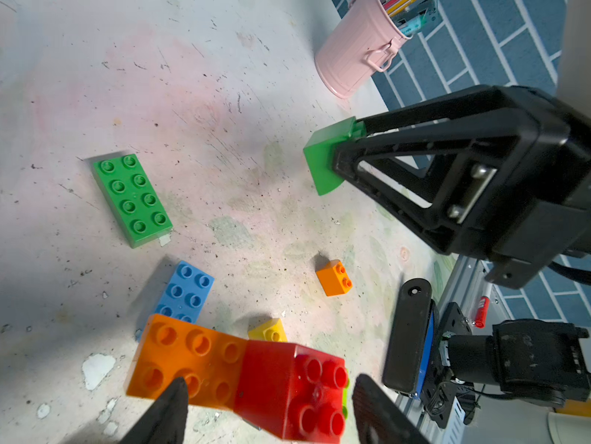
How much do I need to move up or down, in my own frame, to center the gripper on the lego at pixel column 120, row 176? A rough figure will do.
=> To line the gripper up with the lego at pixel column 120, row 176 in its own frame, it must move 4cm up.
Please check if the fingers are aligned to the orange brick at pixel column 187, row 350 within 2cm.
=> no
L/R offset to the lego at pixel column 120, row 176 from the tips? A rough figure will do.
=> The side-to-side move that centers the gripper on the lego at pixel column 120, row 176 is 12cm left.
How far should the end effector advance along its axis to be level with the lego at pixel column 120, row 176? A rough figure will do.
=> Only counting the approach direction, the lego at pixel column 120, row 176 is forward of the fingertip plane by 13cm.
